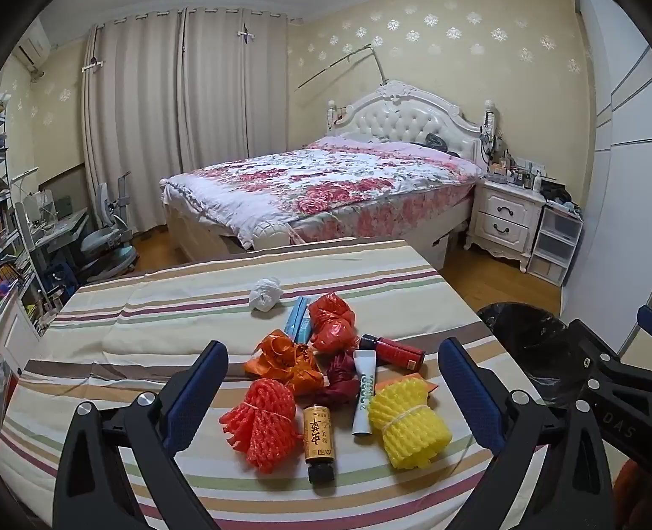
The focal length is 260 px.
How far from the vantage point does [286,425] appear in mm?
173

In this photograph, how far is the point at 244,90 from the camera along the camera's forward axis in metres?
2.40

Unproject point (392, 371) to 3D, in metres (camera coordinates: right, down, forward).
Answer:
(0.069, 0.111, 0.248)

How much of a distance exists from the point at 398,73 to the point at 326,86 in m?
1.02

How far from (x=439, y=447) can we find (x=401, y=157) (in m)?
1.79

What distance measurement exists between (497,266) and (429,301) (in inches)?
64.67

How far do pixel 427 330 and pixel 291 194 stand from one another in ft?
2.04

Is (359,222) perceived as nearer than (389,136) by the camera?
Yes

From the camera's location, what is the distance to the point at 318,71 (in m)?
2.58

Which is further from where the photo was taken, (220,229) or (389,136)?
(389,136)

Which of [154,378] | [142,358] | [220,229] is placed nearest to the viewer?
[154,378]

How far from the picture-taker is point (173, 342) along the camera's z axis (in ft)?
0.95

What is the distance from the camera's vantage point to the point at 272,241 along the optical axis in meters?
0.59

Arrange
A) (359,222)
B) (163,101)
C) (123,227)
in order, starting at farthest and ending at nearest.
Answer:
(163,101)
(123,227)
(359,222)

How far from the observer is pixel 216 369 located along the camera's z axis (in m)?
0.09

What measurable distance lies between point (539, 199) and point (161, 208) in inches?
132.68

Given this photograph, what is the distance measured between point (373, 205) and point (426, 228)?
1.657 feet

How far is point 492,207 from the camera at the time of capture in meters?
1.51

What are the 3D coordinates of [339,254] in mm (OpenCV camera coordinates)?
(24, -19, 468)

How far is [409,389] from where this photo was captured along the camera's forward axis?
18.0 cm

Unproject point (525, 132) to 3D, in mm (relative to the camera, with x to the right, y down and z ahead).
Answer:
(1568, -1064, 1393)

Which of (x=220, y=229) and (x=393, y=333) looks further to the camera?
(x=220, y=229)

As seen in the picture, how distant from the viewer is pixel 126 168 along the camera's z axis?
1.89 metres
